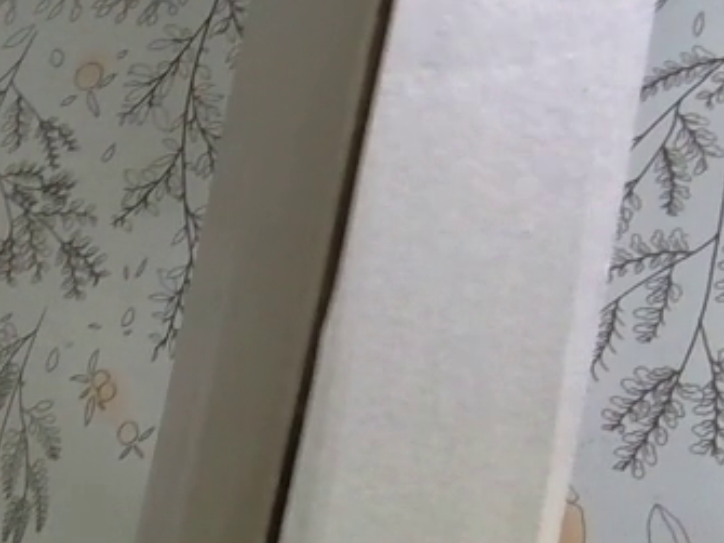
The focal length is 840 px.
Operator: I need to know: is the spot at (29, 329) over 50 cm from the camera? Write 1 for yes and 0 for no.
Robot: 0
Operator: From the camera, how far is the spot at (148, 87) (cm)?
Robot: ~24.1 cm
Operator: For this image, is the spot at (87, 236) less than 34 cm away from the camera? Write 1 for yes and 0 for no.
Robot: 1
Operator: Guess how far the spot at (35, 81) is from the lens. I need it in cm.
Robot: ~24.8 cm
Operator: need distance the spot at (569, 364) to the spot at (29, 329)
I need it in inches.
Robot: ~7.3 in
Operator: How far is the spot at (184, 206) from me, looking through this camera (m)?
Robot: ~0.226 m
